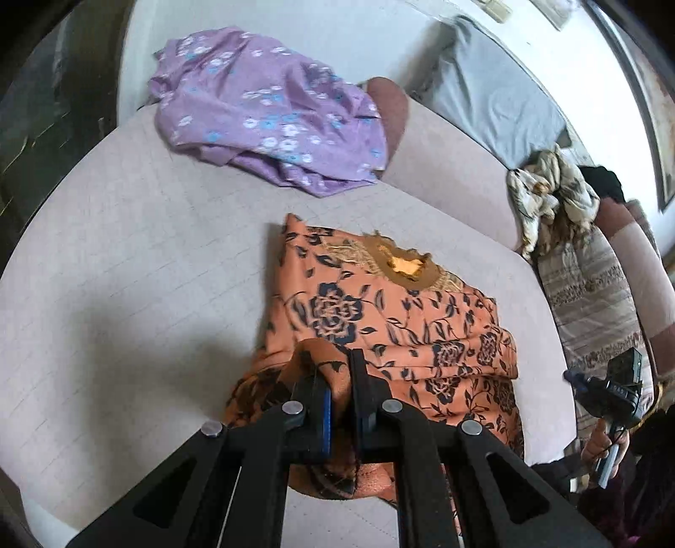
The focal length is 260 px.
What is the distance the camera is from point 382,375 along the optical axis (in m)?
0.267

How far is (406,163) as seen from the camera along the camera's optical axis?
0.576 m

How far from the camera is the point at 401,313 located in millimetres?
341

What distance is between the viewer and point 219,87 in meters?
0.367

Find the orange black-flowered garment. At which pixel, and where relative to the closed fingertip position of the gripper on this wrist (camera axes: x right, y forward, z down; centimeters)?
(379, 321), offset (5.4, 18.6, 0.4)

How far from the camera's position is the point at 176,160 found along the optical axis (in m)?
0.334

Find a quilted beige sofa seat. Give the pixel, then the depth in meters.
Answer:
(127,274), 0.219 meters

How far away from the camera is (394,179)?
1.997ft

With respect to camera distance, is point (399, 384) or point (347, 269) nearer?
point (399, 384)

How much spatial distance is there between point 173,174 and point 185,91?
0.609 feet

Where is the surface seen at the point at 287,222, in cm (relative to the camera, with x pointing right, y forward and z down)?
(-6.1, 31.0, -8.3)

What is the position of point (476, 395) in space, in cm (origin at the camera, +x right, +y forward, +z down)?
(22.1, 34.2, 16.7)

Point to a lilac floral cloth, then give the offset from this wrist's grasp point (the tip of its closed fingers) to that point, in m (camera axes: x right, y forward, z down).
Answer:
(270,110), offset (-0.113, 0.226, -0.343)

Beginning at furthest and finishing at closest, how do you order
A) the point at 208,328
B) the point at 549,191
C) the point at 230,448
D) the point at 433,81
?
the point at 549,191 > the point at 433,81 > the point at 208,328 > the point at 230,448

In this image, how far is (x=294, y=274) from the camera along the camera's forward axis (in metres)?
0.278

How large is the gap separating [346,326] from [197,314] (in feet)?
0.539

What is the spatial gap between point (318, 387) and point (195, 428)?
0.173 m

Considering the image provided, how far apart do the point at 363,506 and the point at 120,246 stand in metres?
0.401

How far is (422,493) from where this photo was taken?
0.139 ft

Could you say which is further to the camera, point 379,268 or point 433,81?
point 433,81
